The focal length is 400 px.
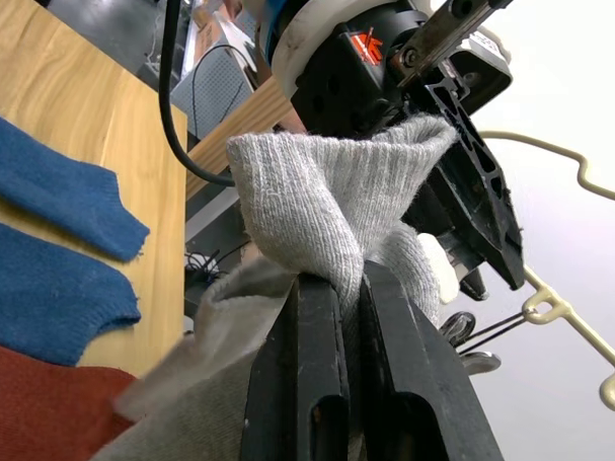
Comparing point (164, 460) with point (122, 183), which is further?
point (122, 183)

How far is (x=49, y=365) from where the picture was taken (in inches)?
9.54

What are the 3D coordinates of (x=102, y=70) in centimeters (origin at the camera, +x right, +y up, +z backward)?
(-25.3, 19.8, -48.1)

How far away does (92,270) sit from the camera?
307mm

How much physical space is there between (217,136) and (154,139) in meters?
0.08

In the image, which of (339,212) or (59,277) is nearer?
(339,212)

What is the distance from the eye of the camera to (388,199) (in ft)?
0.33

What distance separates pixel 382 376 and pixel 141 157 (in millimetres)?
442

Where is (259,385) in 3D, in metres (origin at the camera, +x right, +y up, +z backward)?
(-0.008, -0.025, -0.064)

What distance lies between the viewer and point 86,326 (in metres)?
0.28

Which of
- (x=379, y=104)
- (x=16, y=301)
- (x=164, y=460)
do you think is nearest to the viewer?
(x=164, y=460)

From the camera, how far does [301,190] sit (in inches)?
3.46

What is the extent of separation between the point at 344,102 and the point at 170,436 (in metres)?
0.11

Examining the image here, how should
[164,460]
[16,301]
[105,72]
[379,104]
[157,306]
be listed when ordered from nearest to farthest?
[164,460]
[379,104]
[16,301]
[157,306]
[105,72]

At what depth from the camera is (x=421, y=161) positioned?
10.1 cm

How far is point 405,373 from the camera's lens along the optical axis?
6.0 centimetres

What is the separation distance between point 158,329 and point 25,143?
189mm

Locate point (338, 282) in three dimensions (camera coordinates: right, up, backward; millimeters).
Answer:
(6, -11, -81)

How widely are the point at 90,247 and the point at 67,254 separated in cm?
3.5

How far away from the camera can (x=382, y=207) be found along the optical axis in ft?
0.33

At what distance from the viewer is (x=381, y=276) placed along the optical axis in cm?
8.4

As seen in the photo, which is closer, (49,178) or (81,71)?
(49,178)

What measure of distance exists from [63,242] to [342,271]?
309 millimetres
